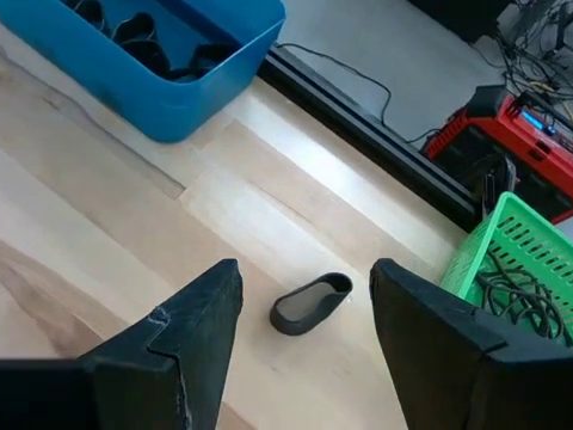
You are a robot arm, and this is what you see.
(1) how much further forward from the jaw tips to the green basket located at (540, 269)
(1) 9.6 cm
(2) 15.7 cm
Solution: 2
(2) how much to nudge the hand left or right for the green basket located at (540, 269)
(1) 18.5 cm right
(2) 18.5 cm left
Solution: 1
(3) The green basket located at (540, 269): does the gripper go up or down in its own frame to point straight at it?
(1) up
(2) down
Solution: 2
